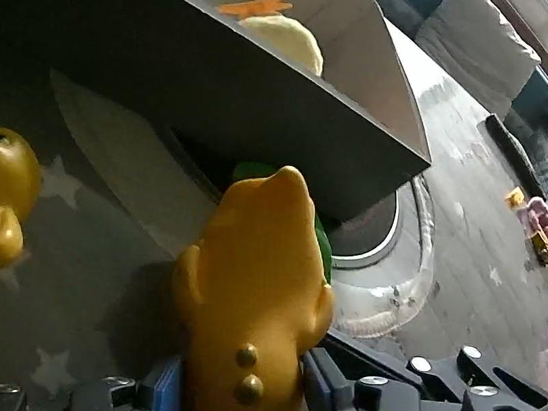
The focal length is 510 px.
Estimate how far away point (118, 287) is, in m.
0.193
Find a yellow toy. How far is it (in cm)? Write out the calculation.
Position in the image: (254, 299)
Endpoints: (181, 317), (333, 299)
Size in the image = √((333 − 181)² + (317 − 299)²) = 153 px
Actual size ≈ 4.7 cm
Depth = focal length × actual size / size in the image = 510 × 4.7 / 153 = 15.7 cm
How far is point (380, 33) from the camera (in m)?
0.365
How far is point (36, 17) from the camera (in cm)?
19.5
